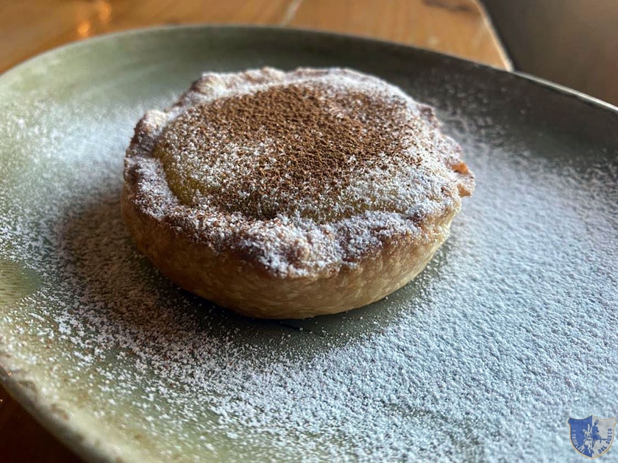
Q1. How far would I have to move to get from point (106, 236) to the round pastry at (293, 189) in a straight line? I need it in centimeters. Answer in JSON.
A1. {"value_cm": 5.2}

Q2. How far would I have to move to get from point (265, 215) to point (249, 98) in a straight line? I need it in centimeters. Answer in JSON.
A2. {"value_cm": 4.7}

Q3. What distance is point (249, 98) from the camera at? I need it in centimeters. Answer in JSON.
A3. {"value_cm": 22.1}

Q4. What depth would a depth sensor at the camera report for the round pastry at (293, 189)? I need it in centimeters. Answer in JSON.
A4. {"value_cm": 19.0}

Q5. How far into the scene is point (265, 215), counting from the camera? I need it in centimeters. Answer in JSON.
A5. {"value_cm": 18.8}

Q6. Is point (106, 236) less than 40 cm out from the lens? Answer in JSON.
A6. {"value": true}

Q7. Guess how far point (556, 347) is from the lens. I need it in centimeters. Answer in JSON.
A7. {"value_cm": 18.8}

